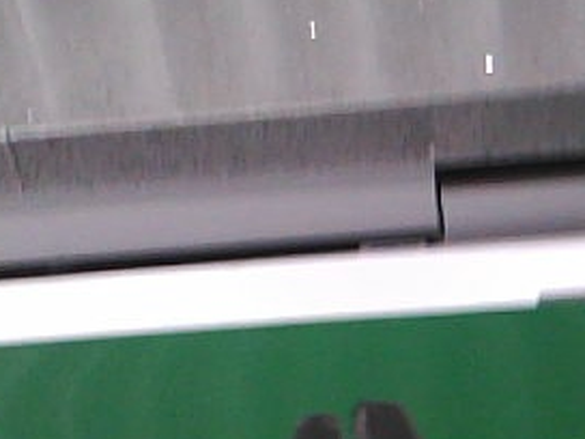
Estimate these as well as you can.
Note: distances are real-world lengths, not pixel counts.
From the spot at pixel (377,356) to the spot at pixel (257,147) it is 209 millimeters.
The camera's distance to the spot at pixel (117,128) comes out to 564 millimeters.
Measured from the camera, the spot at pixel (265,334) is 399 millimeters away.
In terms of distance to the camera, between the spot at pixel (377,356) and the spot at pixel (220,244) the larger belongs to the spot at pixel (220,244).
